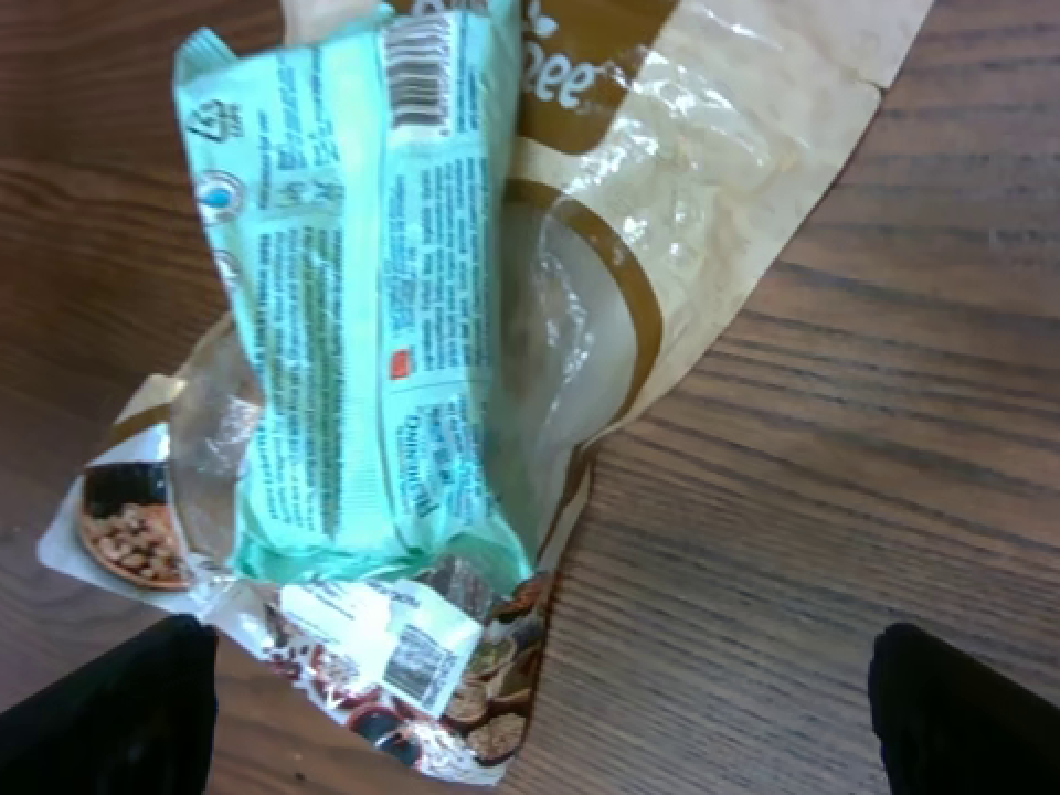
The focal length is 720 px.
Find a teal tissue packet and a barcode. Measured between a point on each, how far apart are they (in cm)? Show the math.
Teal tissue packet: at (350, 131), depth ~ 14.7 cm
Barcode: at (418, 34), depth ~ 14.4 cm
Offset in the image plane ~ 2.4 cm
Depth offset = 14.7 - 14.4 = 0.3 cm
Total distance = sqrt(offset in the image plane**2 + depth offset**2) = sqrt(2.4**2 + 0.3**2) = 2.4 cm
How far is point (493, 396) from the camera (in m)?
0.135
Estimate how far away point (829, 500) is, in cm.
15.4
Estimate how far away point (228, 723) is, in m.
0.262
